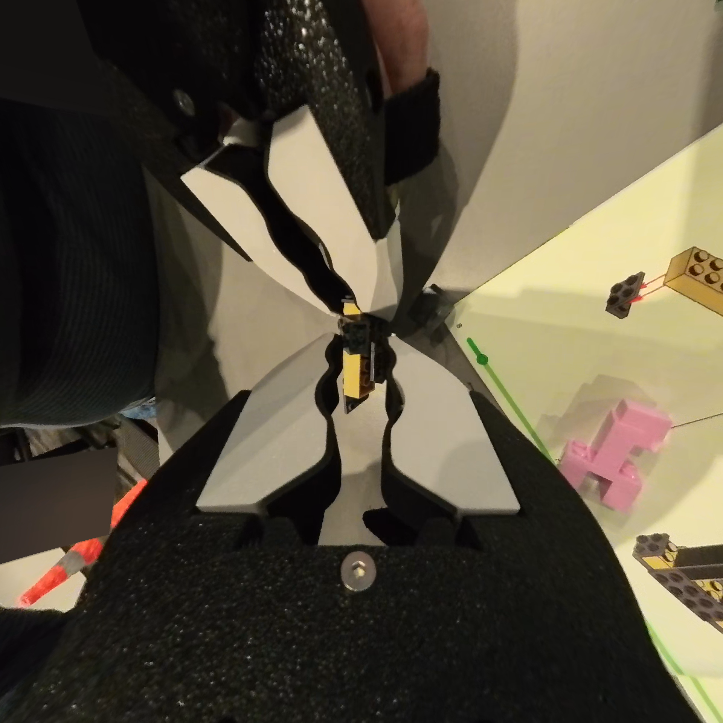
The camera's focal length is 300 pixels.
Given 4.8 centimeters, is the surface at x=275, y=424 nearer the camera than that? no
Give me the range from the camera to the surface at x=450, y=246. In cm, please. 13.7 centimeters
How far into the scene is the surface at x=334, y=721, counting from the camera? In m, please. 0.036 meters
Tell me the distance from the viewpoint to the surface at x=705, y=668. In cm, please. 11.9 centimeters
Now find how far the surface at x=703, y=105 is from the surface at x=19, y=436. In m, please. 2.613 meters
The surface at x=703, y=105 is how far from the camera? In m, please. 0.092 meters
